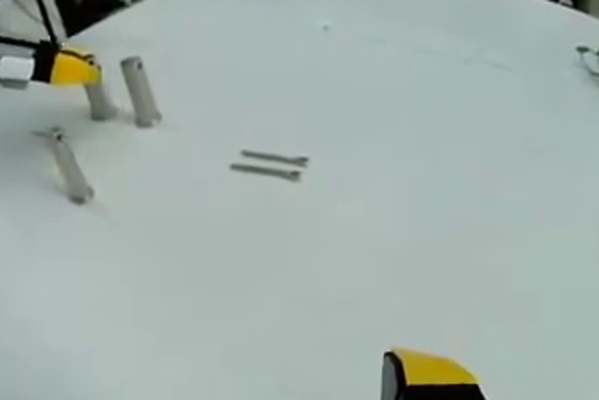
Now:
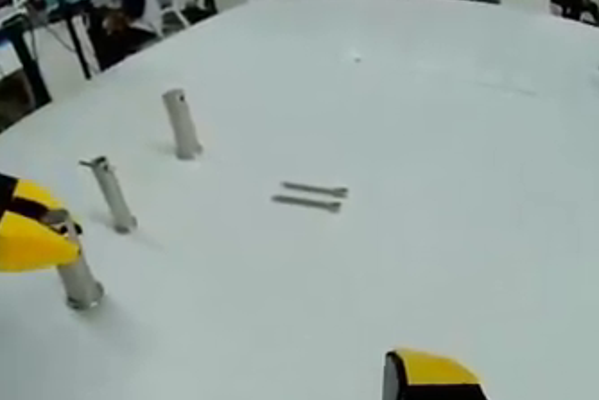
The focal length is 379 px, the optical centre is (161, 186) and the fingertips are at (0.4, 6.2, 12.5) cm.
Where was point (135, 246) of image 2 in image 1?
[91, 217]
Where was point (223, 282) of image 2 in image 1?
[179, 253]
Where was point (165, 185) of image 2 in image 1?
[123, 154]
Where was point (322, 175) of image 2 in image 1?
[284, 144]
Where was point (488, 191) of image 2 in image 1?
[456, 165]
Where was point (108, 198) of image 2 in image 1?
[62, 167]
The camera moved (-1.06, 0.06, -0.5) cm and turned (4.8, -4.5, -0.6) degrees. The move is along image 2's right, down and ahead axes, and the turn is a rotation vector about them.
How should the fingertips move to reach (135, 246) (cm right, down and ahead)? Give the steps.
In image 1: (91, 217)
Lens distortion: small
With the camera's turn undone = (91, 217) rotated by (-4.8, 4.5, 0.6) degrees = (120, 248)
Parallax in x = 120 − 135 = -15 px
Pixels from centre = 120 − 161 = -41 px
Depth = (focal length × move right − pixels from centre × move ahead) ÷ parallax = (379 × (-1.06) − (-41) × (-0.5)) ÷ (-15) = (-401.74 − 20.5) ÷ (-15) = -422.24 ÷ (-15) = 28.1 cm
Right of the camera = (x − centre x) × depth ÷ focal length = (135 − 161) × 28.1 ÷ 379 = -1.9 cm
Down from the camera = (y − centre y) × depth ÷ focal length = (246 − 186) × 28.1 ÷ 379 = 4.4 cm
Offset = (right, down, depth) − fingertips = (-1.9, 4.4, 28.1) − (0.4, 6.2, 12.5) = (-2.3, -1.8, 15.6) cm
If I closed now, would that point be between the fingertips? no
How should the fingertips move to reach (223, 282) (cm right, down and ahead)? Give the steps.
In image 1: (179, 253)
Lens distortion: too large to triangulate
Depth by eye ≈ 22.9 cm
Right of the camera ≈ 3.8 cm
Down from the camera ≈ 6.0 cm
Offset = (right, down, depth) − fingertips = (3.8, 6.0, 22.9) − (0.4, 6.2, 12.5) = (3.4, -0.2, 10.4) cm
If I closed now, would that point be between the fingertips? no
